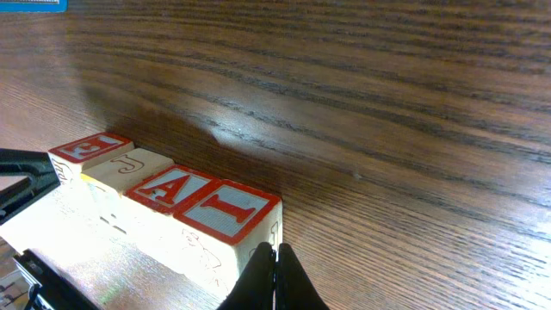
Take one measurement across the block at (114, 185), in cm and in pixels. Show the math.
Physical span ≈ 3.5 cm
Edges: (97, 211), (140, 149)
Span in the image = √((140 − 97)² + (211 − 149)²) = 75 px
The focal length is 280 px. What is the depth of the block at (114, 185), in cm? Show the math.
Distance = focal length × physical span / span in the image = 280 × 3.5 / 75 = 13.1 cm
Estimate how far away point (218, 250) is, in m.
0.088
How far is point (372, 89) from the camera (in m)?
0.075
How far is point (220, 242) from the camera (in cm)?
8.6
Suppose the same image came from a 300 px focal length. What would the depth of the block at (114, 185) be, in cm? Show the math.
Distance = focal length × physical span / span in the image = 300 × 3.5 / 75 = 14.0 cm
